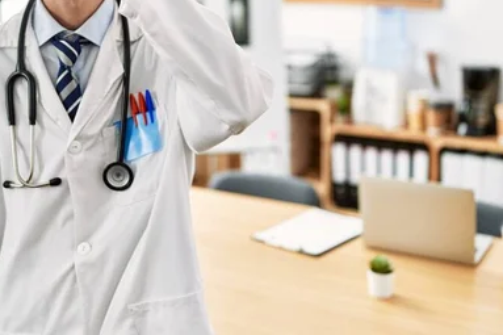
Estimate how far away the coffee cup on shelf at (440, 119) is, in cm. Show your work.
Edge pixels: (440, 100), (440, 134)
Actual span across the line of sight ≈ 17.8 cm
Span in pixels = 134 - 100 = 34 px
Focal length ≈ 720 px
Distance = focal length * actual span / span in pixels = 720 * 17.8 / 34 = 376.9 cm
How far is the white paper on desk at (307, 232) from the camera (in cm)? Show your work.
Edge pixels: (252, 237), (362, 224)
Actual span across the line of sight ≈ 36.6 cm
Span in pixels = sqrt((362 - 252)^2 + (237 - 224)^2) = 111 px
Distance = focal length * actual span / span in pixels = 720 * 36.6 / 111 = 237.4 cm
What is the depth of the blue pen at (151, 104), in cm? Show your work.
Edge pixels: (148, 89), (152, 122)
Actual span across the line of sight ≈ 6.3 cm
Span in pixels = sqrt((152 - 148)^2 + (122 - 89)^2) = 33 px
Distance = focal length * actual span / span in pixels = 720 * 6.3 / 33 = 137.5 cm
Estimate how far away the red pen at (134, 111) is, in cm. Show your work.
Edge pixels: (134, 95), (133, 124)
Actual span across the line of sight ≈ 5.4 cm
Span in pixels = sqrt((134 - 133)^2 + (124 - 95)^2) = 29 px
Distance = focal length * actual span / span in pixels = 720 * 5.4 / 29 = 134.1 cm
